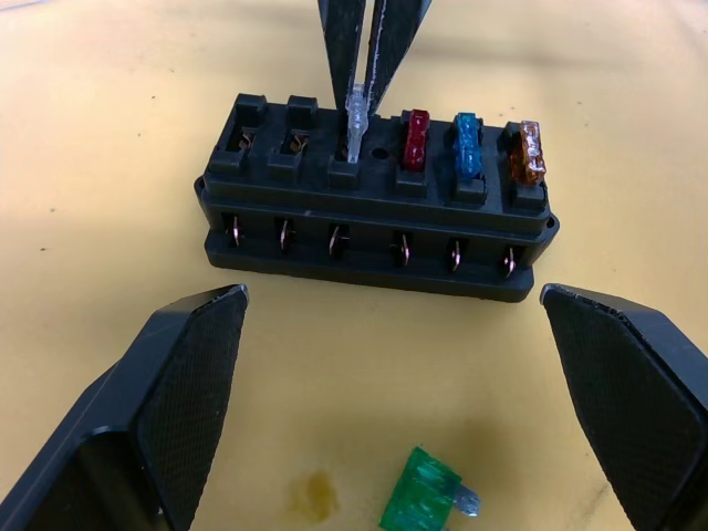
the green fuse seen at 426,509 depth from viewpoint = 98 millimetres
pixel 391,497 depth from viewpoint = 101 millimetres
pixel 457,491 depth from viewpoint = 100 millimetres
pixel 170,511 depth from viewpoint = 63 millimetres
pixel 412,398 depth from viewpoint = 114 millimetres
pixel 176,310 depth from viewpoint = 76 millimetres
